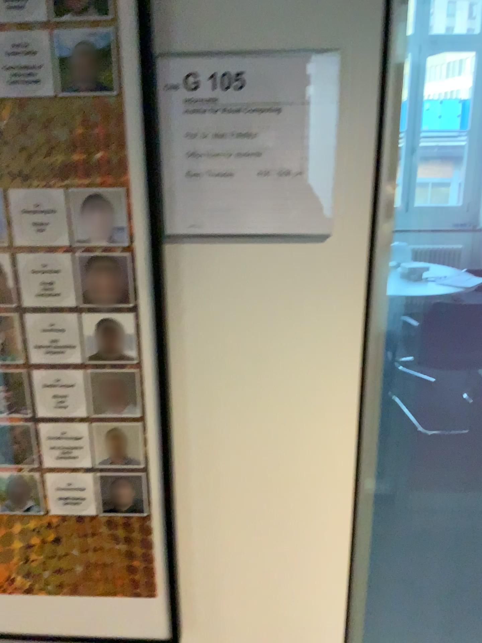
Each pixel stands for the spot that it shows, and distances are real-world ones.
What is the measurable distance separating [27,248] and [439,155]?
1.85 m

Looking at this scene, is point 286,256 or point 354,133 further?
point 286,256

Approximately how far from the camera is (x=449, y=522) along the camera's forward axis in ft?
8.05

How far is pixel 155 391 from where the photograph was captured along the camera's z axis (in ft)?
2.46

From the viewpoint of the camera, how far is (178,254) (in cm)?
70

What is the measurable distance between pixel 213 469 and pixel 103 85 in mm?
537

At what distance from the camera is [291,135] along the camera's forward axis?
0.65 metres

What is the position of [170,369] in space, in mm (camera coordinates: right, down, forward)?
(-97, 77, 754)

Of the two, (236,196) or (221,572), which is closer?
(236,196)

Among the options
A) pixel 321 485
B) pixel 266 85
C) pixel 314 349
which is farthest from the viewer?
pixel 321 485

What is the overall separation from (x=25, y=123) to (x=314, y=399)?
51cm

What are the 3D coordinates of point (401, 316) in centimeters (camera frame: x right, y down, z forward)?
(104, 1, 346)

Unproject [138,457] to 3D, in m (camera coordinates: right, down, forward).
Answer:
(-0.15, 0.20, 0.77)

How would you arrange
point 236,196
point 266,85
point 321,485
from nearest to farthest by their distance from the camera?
1. point 266,85
2. point 236,196
3. point 321,485

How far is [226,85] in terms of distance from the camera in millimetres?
636

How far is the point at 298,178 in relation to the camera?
0.66 metres

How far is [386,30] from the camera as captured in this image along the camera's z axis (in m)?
0.62

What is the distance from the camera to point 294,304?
0.72 metres

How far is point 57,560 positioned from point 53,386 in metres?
0.29

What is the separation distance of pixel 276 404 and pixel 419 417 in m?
2.93

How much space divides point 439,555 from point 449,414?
1.33m

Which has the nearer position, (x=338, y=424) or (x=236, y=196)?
(x=236, y=196)

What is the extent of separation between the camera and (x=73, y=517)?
0.80 m
